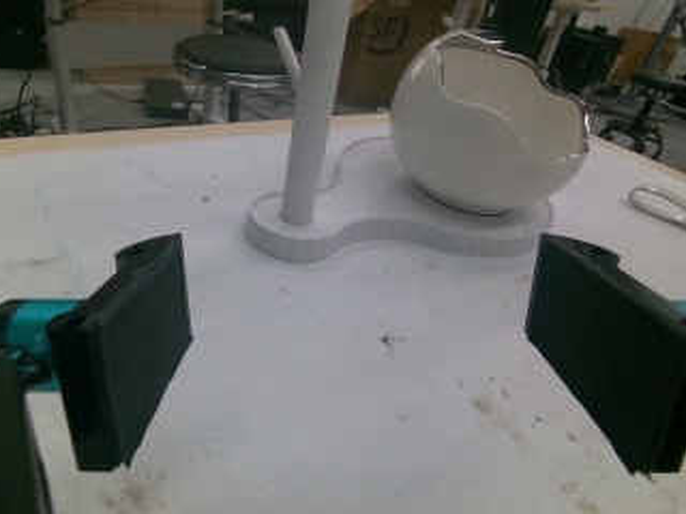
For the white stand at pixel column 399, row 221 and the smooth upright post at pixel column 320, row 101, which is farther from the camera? white stand
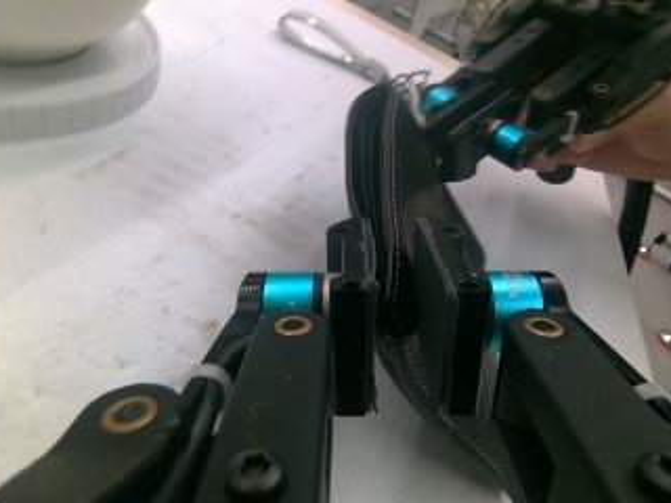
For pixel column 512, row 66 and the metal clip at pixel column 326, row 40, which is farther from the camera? metal clip at pixel column 326, row 40
